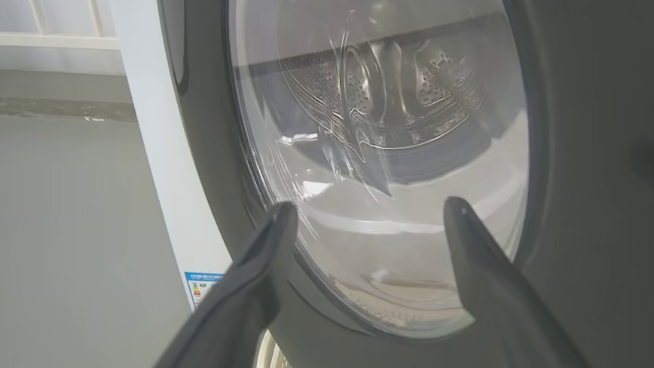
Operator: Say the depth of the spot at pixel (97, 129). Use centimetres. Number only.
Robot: 118.2
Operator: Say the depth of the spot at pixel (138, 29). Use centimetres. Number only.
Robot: 39.3
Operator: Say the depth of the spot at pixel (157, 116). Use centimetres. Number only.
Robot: 45.2
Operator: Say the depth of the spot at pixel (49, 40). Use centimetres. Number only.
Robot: 116.1
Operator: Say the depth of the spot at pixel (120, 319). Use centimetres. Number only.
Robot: 68.4
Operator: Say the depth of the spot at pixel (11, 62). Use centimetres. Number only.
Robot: 126.1
